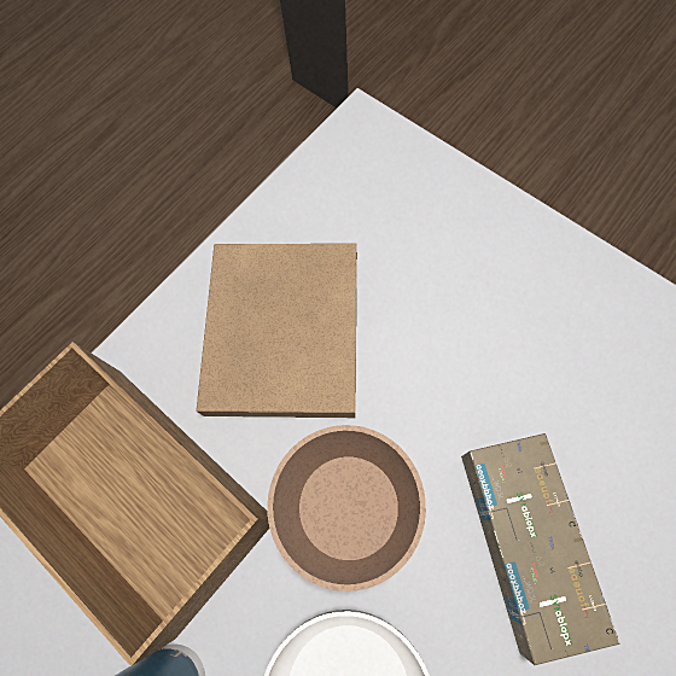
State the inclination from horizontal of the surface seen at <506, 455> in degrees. 0
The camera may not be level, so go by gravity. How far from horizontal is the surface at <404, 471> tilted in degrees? 81
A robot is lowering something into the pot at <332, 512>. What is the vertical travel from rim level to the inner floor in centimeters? 7
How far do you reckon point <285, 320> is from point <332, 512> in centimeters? 16
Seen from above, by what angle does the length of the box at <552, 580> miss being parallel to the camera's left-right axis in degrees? 77
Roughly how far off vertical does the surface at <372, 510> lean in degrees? 90
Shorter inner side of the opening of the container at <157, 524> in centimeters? 11
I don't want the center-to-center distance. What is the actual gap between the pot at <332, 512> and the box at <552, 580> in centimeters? 5
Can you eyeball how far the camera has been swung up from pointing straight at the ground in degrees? 19
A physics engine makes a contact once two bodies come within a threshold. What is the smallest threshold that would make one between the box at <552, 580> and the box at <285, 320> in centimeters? 9
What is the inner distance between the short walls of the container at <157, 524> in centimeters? 18
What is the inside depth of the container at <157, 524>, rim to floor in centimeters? 8
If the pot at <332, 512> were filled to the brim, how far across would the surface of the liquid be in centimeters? 10
